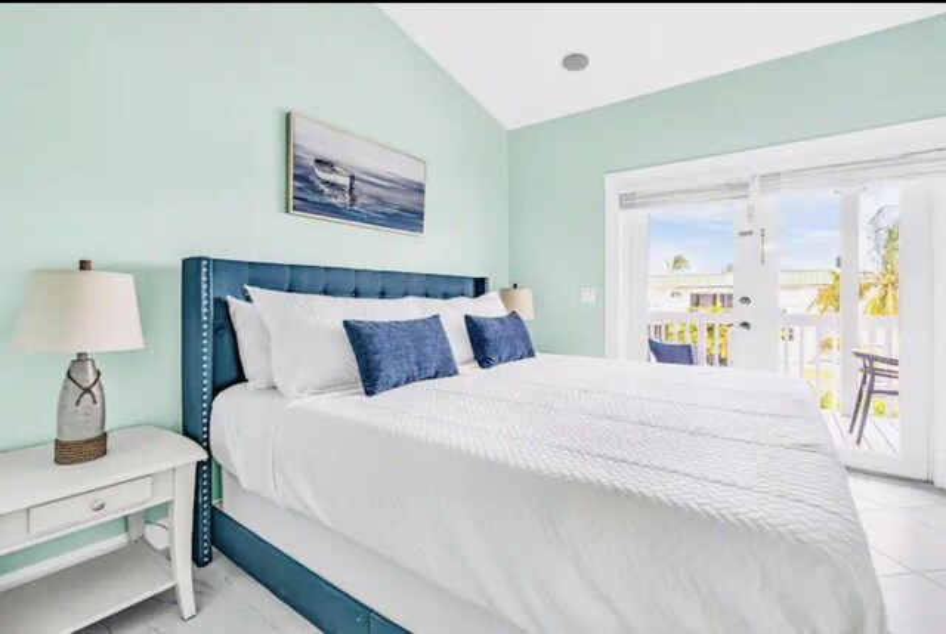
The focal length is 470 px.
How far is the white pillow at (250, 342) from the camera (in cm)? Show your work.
Edge pixels: (240, 299), (262, 390)
True size ≈ 39.6 cm
Size in the image = √((262 - 240)² + (390 - 299)²) = 94 px
Distance from the camera = focal length × true size / size in the image = 470 × 39.6 / 94 = 198.0 cm
